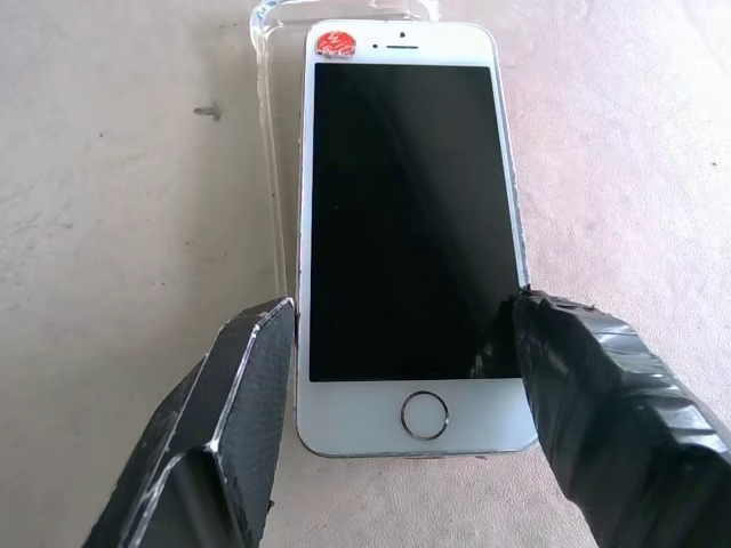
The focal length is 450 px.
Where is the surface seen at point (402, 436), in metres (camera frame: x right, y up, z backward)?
(0.009, -0.034, -0.094)

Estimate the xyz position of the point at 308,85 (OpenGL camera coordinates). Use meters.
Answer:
(-0.014, 0.052, -0.123)

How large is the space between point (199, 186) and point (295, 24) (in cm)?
6.6

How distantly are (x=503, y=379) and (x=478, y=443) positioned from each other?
0.049 ft

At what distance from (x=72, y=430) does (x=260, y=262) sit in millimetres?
60

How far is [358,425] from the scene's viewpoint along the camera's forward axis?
0.095m

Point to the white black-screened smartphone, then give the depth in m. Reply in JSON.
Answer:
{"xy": [414, 228], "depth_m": 0.110}

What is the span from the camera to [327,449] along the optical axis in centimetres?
9.3

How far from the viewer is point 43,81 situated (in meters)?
0.138

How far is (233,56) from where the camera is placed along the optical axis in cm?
14.4

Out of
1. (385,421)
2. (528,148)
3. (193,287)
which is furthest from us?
(528,148)

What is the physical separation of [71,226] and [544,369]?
125mm

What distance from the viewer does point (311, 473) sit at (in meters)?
0.104

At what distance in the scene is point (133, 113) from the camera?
13.6 centimetres

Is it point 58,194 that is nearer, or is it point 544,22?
point 58,194

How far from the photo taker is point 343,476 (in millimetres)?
104

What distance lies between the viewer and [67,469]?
10.1 centimetres
